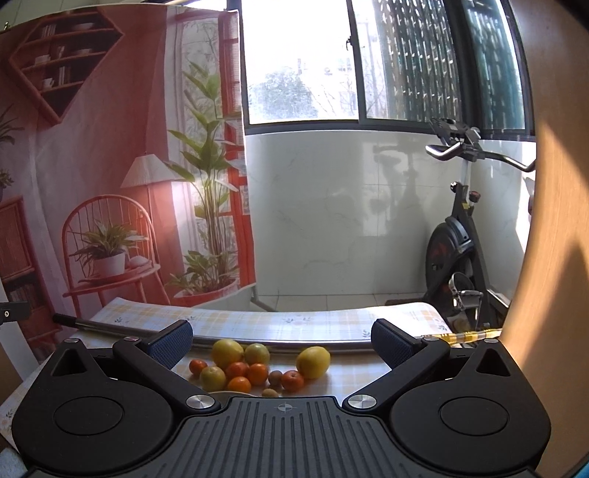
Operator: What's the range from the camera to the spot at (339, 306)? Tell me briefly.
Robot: Maybe 1.54m.
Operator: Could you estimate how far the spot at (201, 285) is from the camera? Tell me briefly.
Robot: Looks like 1.25m.
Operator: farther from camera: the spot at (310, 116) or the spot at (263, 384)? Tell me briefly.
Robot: The spot at (310, 116).
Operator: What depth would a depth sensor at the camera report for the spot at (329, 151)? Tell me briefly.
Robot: Close to 1.37m.
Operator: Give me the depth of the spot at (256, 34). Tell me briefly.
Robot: Roughly 1.25m.
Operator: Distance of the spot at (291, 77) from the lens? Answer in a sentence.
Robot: The camera is 1.35m from the spot at (291, 77).
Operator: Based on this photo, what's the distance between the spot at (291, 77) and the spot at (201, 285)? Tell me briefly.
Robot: Around 1.26m.
